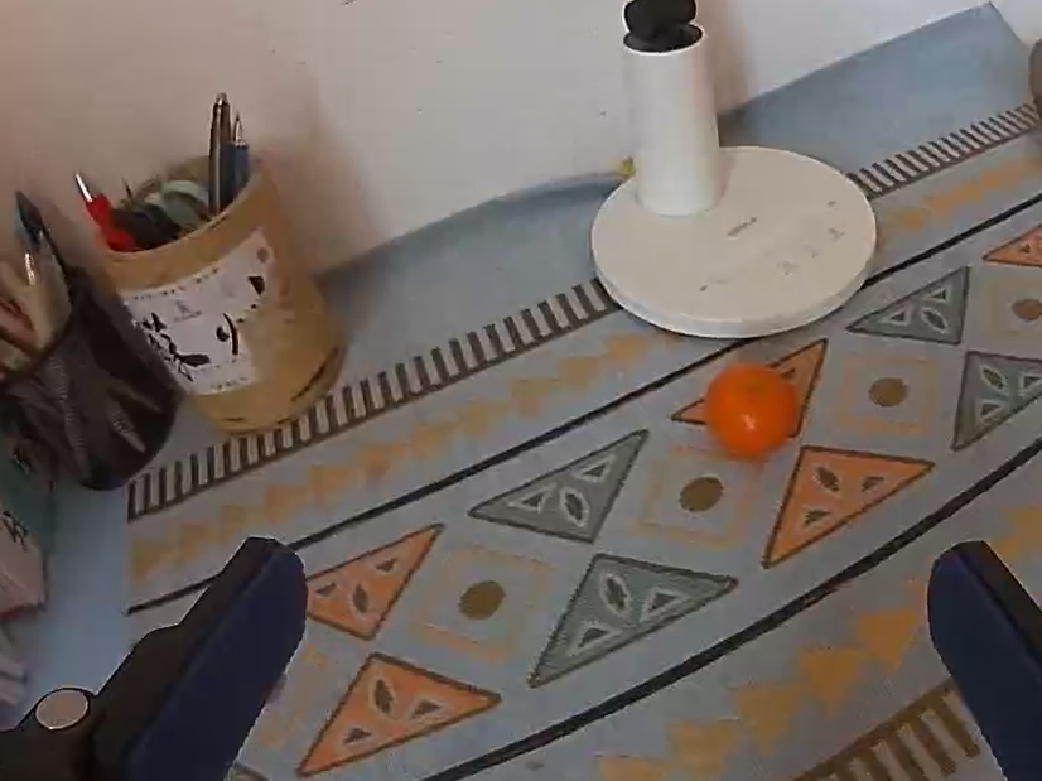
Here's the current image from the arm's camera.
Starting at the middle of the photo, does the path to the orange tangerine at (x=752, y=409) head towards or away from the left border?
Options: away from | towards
away from
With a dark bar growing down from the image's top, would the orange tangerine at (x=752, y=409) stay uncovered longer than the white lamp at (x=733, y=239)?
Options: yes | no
yes
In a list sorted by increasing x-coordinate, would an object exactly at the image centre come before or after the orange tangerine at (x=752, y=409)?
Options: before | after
before
